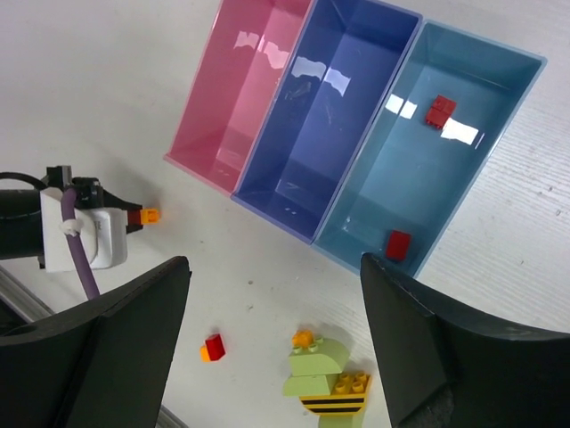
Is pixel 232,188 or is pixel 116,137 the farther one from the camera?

That's pixel 116,137.

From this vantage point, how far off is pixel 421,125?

It's 0.285 m away.

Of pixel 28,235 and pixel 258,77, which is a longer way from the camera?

Pixel 258,77 lies farther out.

